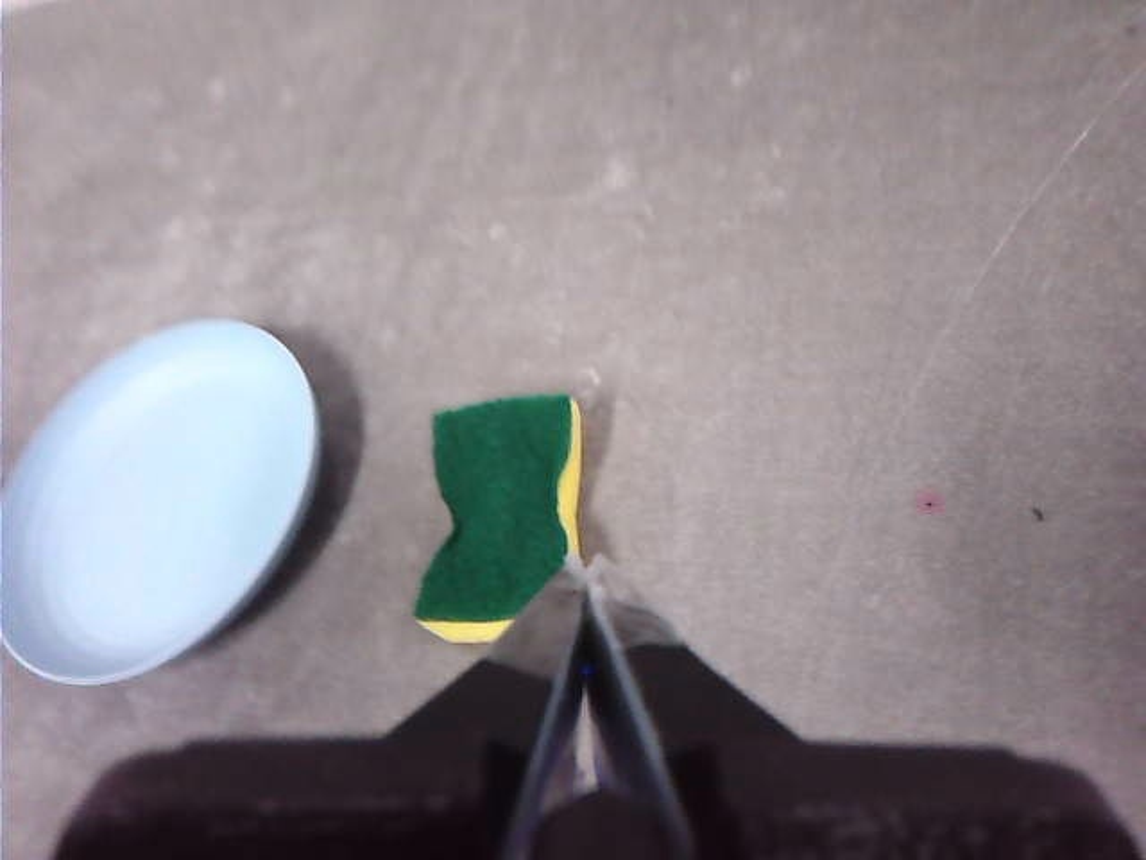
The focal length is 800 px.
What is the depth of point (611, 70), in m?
0.490
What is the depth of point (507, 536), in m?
0.332
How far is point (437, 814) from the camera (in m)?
0.053
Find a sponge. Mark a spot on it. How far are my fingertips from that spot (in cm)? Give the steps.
Where the fingertips would meet: at (586, 583), depth: about 13.4 cm
Sponge: at (507, 455), depth: about 34.8 cm
Forward = object depth - fingertip depth = 34.8 - 13.4 = 21.4 cm
Right of the fingertips: about -3.4 cm
Down from the fingertips: about -1.4 cm
Distance = sqrt(forward^2 + right^2 + down^2) = sqrt(21.4^2 + (-3.4)^2 + (-1.4)^2) = 21.7 cm
